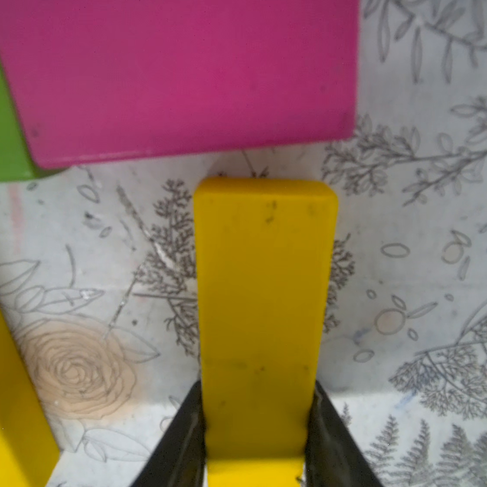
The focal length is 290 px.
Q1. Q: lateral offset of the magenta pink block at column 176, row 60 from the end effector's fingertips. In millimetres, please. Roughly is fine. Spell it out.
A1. Left fourteen millimetres.

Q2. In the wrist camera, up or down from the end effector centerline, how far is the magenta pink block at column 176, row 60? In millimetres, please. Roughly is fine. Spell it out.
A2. Up ninety millimetres.

